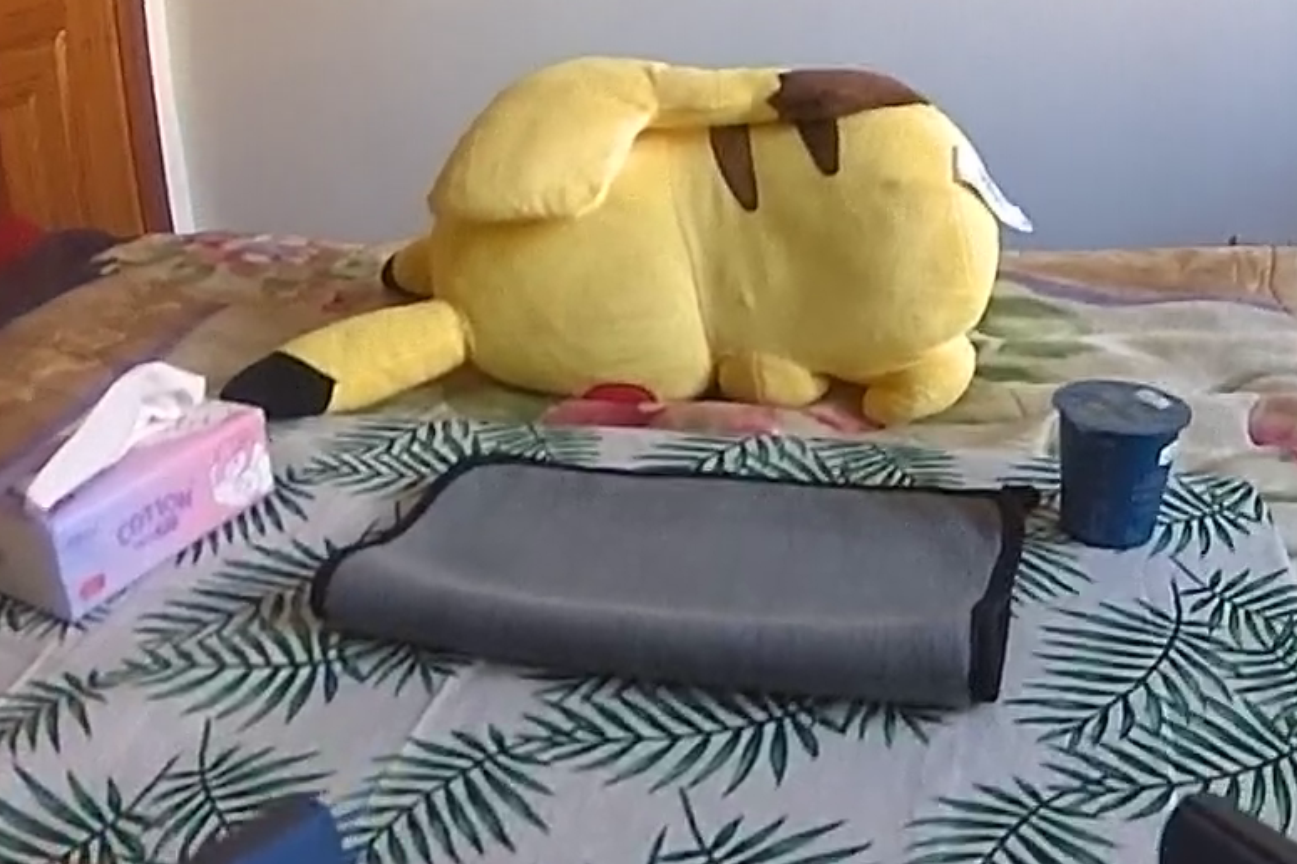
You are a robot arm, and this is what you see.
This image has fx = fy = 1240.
Input: If this image were projected onto a thin screen and watched from behind the screen, would the dark blue cup at <1118, 434> appear to the left or right of the yellow plush toy at <765, 236>?
(a) right (b) left
Output: (b)
Input: After a quarter turn clockwise of the image, which of the yellow plush toy at <765, 236> or the dark blue cup at <1118, 434> lies closer to the right edge?
(a) the yellow plush toy (b) the dark blue cup
Output: (a)
Input: If this image were projected onto a thin screen and watched from in front of the screen, would the yellow plush toy at <765, 236> appear to the right or left of the dark blue cup at <1118, 434>?
(a) left (b) right
Output: (a)
